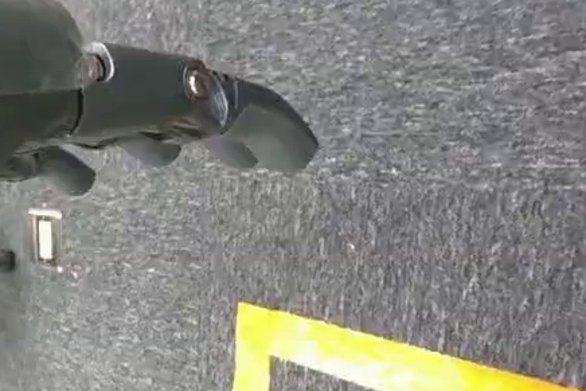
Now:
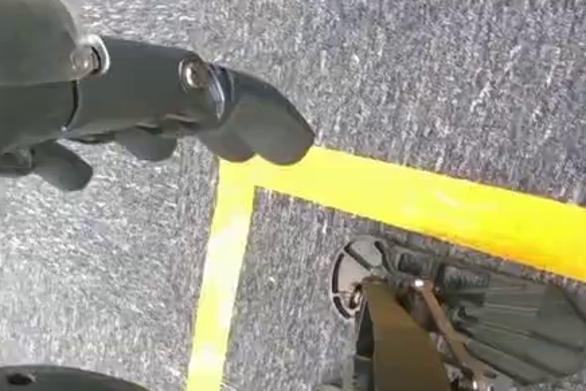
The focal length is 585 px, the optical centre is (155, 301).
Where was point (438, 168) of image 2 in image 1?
[441, 348]
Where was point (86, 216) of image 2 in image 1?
[112, 374]
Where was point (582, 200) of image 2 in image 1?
[581, 386]
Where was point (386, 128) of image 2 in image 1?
[387, 309]
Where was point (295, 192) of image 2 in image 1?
[308, 364]
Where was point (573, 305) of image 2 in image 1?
out of view
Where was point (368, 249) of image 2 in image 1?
out of view
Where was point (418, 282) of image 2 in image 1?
out of view
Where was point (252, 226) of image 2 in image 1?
out of view
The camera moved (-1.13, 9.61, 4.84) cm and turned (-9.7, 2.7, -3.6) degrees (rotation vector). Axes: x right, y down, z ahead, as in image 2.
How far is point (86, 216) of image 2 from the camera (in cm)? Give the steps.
In image 1: (112, 374)
Lens distortion: small
Without the rotation = (112, 374) rotated by (9.7, -2.7, 3.6) degrees = (83, 271)
Parallax in y = 271 − 216 = 55 px
Pixels from centre = 271 − 301 = -30 px
Depth = (focal length × move down − pixels from centre × move ahead) / parallax = (585 × 9.61 − (-30) × 4.84) / 55 = (5621.85 − (-145.2)) / 55 = 5767.05 / 55 = 104.9 cm
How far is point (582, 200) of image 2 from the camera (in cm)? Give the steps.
In image 1: (581, 386)
Lens distortion: too large to triangulate
Depth by eye ≈ 49.4 cm
